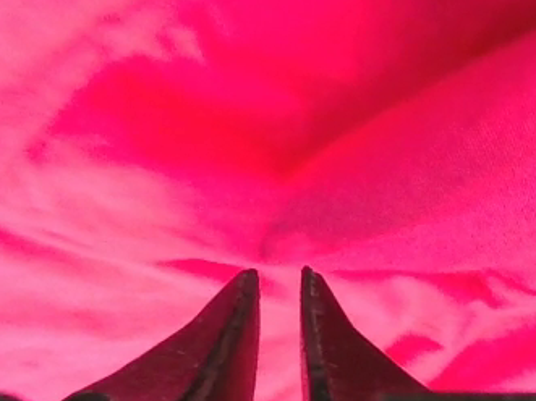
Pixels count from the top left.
how much further does the gripper need to advance to be level with the crimson cloth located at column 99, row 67
Answer in a sentence. -> Projected onto the approach axis, the distance from the fingertips to the crimson cloth comes to 4.1 centimetres.
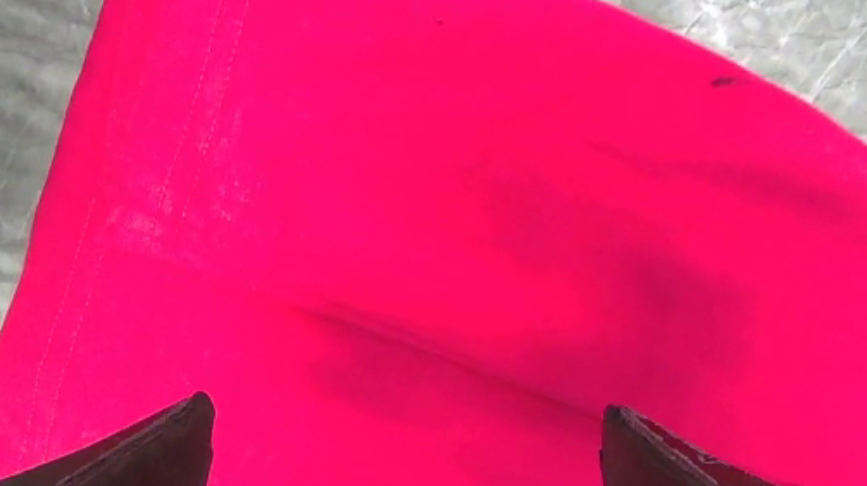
how much further does the gripper need to advance to be level with the crimson cloth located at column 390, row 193
Answer in a sentence. -> Projected onto the approach axis, the distance from the fingertips to the crimson cloth comes to 6.8 centimetres.
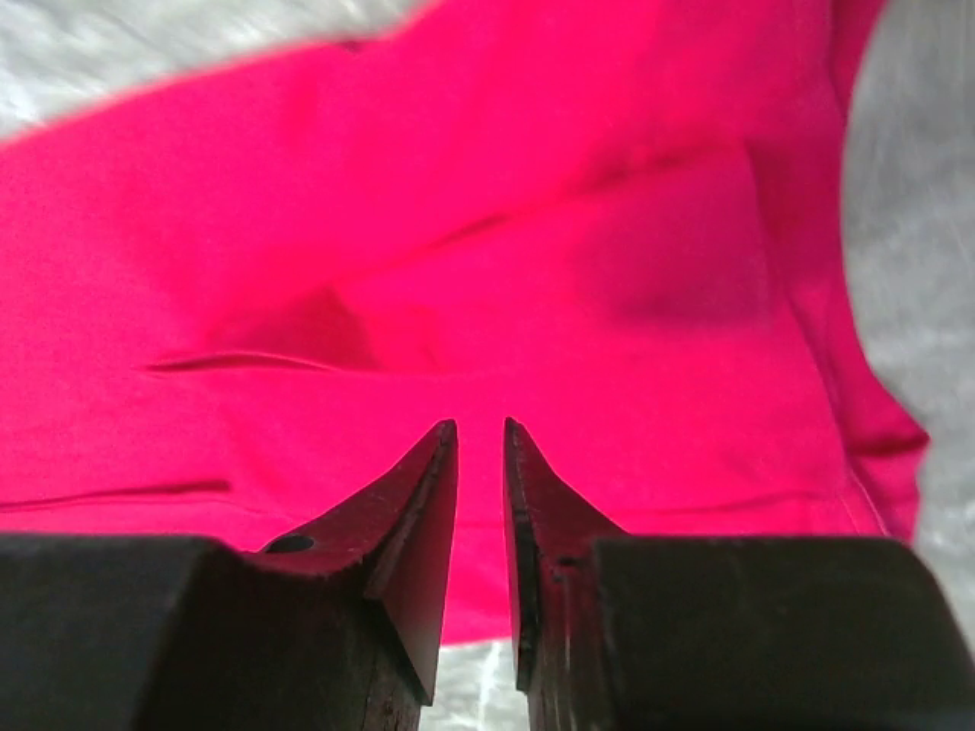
how much further does the gripper need to advance to be level with the bright crimson-red cloth t-shirt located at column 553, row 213
Answer in a sentence. -> Projected onto the approach axis, the distance from the fingertips to the bright crimson-red cloth t-shirt comes to 7.3 centimetres.
